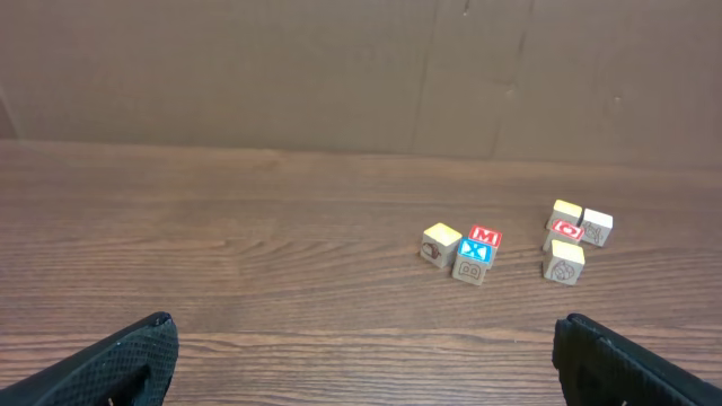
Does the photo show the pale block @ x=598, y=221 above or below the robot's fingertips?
Above.
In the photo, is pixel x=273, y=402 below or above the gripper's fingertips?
Below.
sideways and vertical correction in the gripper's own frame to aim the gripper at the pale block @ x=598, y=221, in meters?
Right: 0.279m, down: 0.136m.
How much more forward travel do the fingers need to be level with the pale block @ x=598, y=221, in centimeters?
30.7cm.
